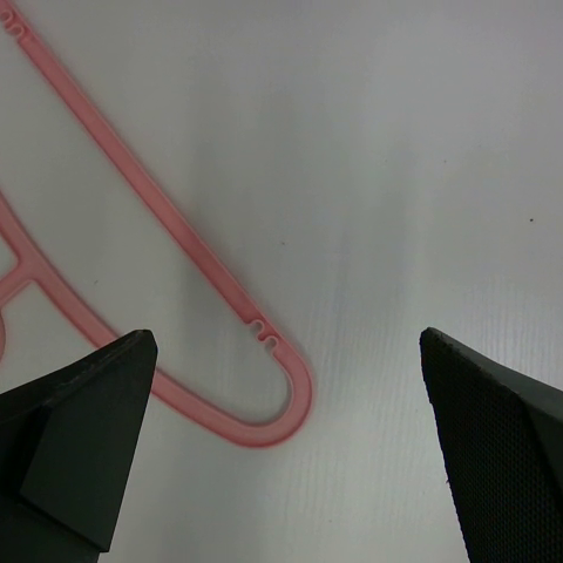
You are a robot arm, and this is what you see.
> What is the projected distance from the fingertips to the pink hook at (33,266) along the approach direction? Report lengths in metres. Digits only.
0.138
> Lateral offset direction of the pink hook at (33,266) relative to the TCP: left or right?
left
